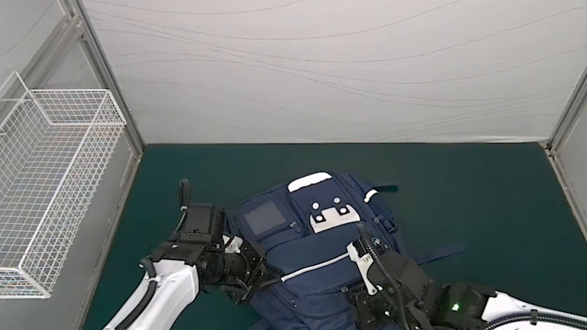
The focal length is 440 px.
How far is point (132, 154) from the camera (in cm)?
125.2
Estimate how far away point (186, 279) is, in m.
0.584
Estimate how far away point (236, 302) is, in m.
0.761
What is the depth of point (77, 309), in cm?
98.0
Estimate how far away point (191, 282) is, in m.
0.594
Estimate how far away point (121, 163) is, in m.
1.233
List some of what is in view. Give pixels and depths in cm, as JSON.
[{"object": "white wire basket", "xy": [41, 154], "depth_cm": 77.6}]
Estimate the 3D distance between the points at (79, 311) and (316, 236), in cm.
56.0
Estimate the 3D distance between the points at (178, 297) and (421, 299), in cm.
32.0
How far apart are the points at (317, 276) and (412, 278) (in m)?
0.268
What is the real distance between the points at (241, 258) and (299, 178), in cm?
34.0
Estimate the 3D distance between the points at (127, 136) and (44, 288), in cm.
69.5
